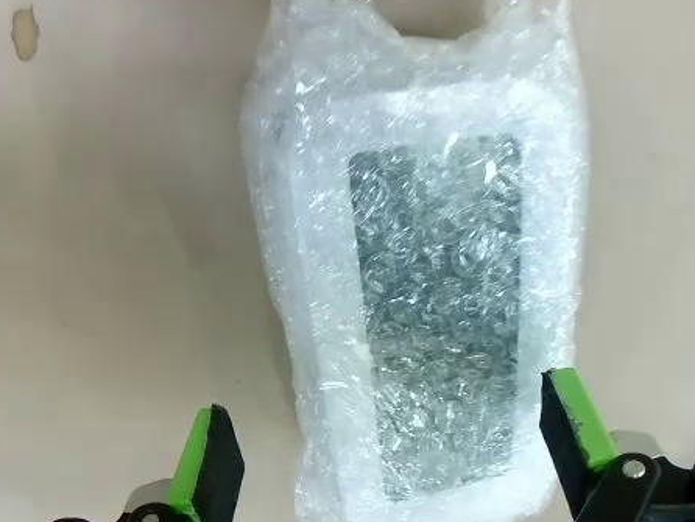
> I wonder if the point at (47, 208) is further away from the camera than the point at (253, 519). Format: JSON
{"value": false}
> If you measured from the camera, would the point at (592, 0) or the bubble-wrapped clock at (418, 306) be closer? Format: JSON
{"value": "bubble-wrapped clock at (418, 306)"}
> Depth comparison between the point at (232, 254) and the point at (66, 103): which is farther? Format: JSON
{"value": "point at (232, 254)"}
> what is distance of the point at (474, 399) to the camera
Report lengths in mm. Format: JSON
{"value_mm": 154}
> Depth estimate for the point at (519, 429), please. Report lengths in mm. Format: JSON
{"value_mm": 162}
